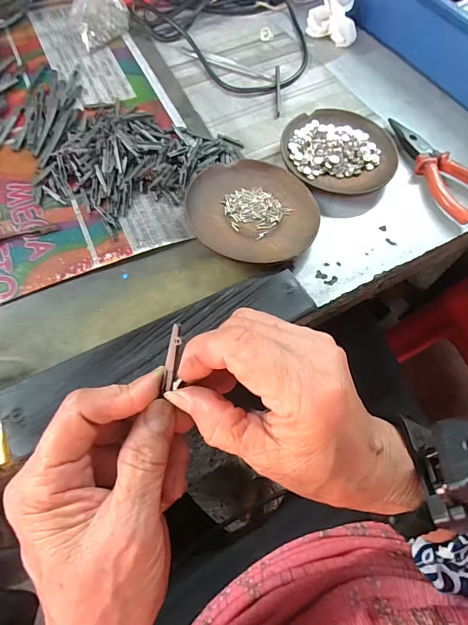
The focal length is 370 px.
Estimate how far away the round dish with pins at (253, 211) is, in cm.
32.2
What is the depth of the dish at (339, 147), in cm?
37.1
